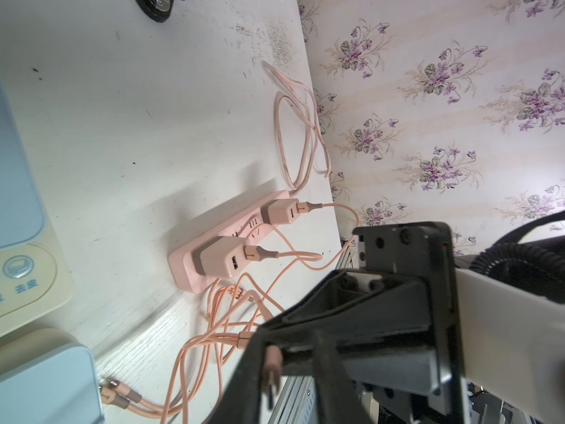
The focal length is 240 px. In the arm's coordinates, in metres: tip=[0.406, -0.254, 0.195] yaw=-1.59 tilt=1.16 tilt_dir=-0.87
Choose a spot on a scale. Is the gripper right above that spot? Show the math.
Scale: at (13, 278)
Spot straight below the gripper: (277, 340)
Gap right in the image ≈ -0.047 m
Gap up in the image ≈ 0.020 m
Image right, in the arm's axes = (cos(yaw), sin(yaw)) = (cos(-1.59), sin(-1.59)) = (-0.019, -1.000)
Image up, in the arm's axes = (-sin(yaw), cos(yaw)) = (1.000, -0.019)
Move = gap right × image right + gap up × image up = -0.047 × (-0.019, -1.000) + 0.020 × (1.000, -0.019) = (0.021, 0.047) m
New position = tip + move = (0.406, -0.254) + (0.021, 0.047) = (0.427, -0.207) m
Length of the move = √(0.021² + 0.047²) = 0.051 m
Lined up (within 0.02 m)? 0.051 ≥ 0.02, so no
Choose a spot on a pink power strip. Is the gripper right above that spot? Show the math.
Pink power strip: at (190, 281)
Spot straight below the gripper: (277, 340)
Gap right in the image ≈ 0.072 m, ignoring height (the point only appears left of the landing spot because of the viewpoint)
Gap up in the image ≈ 0.008 m
Image right, in the arm's axes = (cos(yaw), sin(yaw)) = (cos(-1.59), sin(-1.59)) = (-0.019, -1.000)
Image up, in the arm's axes = (-sin(yaw), cos(yaw)) = (1.000, -0.019)
Move = gap right × image right + gap up × image up = 0.072 × (-0.019, -1.000) + 0.008 × (1.000, -0.019) = (0.007, -0.072) m
New position = tip + move = (0.406, -0.254) + (0.007, -0.072) = (0.413, -0.326) m
Length of the move = √(0.007² + (-0.072)²) = 0.072 m
Lined up (within 0.02 m)? 0.072 ≥ 0.02, so no
